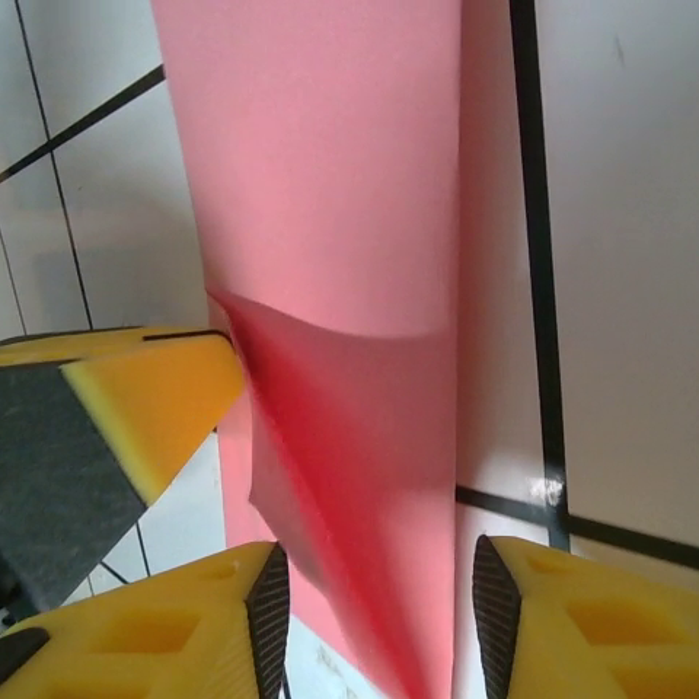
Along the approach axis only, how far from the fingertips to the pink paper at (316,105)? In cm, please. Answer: The axial distance from the jaws to the pink paper at (316,105) is 5.5 centimetres.
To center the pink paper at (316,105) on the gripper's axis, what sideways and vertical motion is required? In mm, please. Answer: To line the gripper up with the pink paper at (316,105) in its own frame, it should move 13 millimetres to the left and 66 millimetres up.
